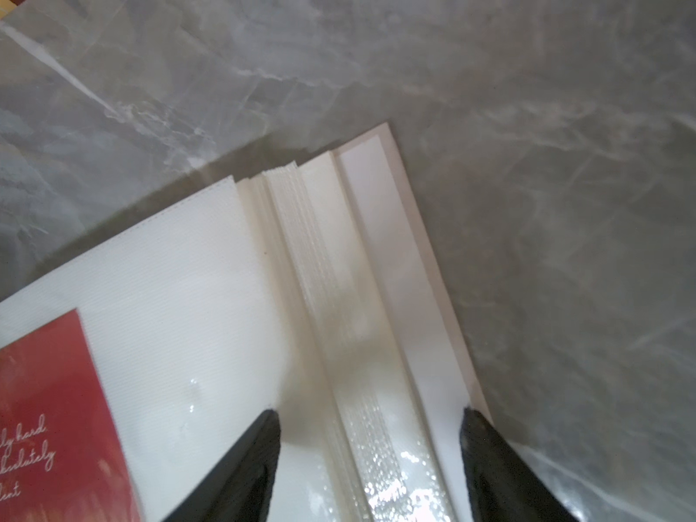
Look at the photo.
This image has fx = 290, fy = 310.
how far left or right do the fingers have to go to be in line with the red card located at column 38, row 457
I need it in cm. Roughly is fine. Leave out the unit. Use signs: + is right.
-14
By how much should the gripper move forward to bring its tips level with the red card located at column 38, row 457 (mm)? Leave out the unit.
14
